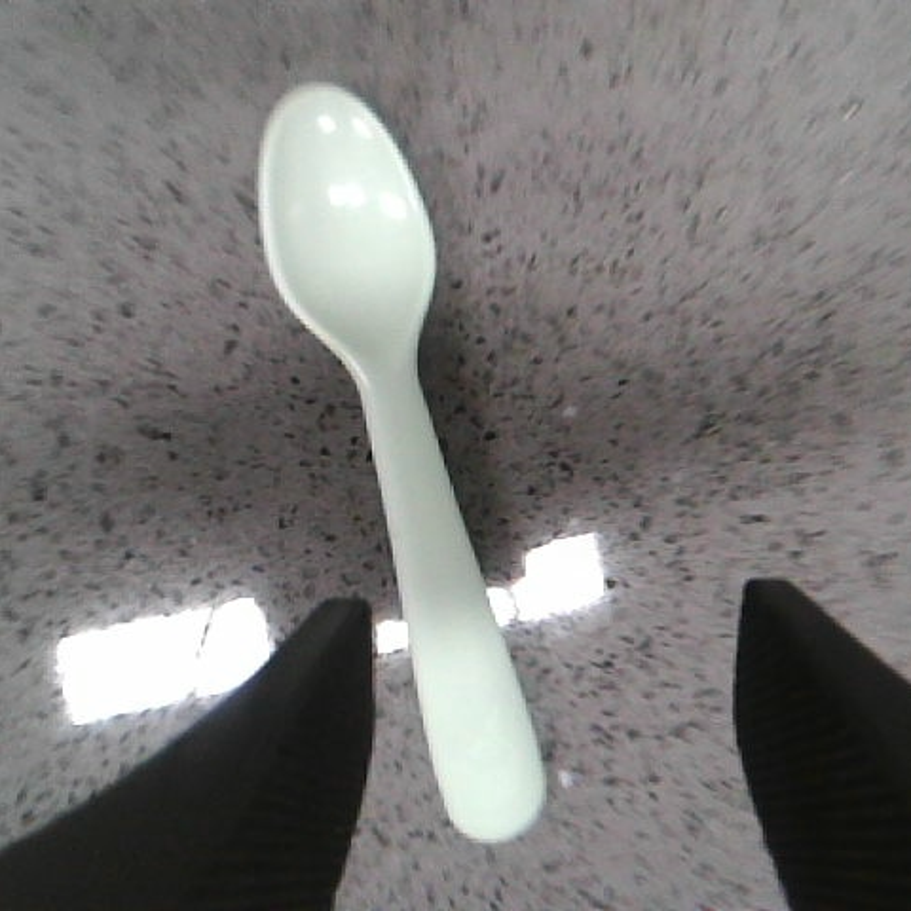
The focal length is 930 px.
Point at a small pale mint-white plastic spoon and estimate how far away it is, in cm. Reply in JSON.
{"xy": [348, 238], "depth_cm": 18.3}
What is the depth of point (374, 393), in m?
0.185
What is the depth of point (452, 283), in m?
0.193
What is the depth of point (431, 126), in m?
0.192
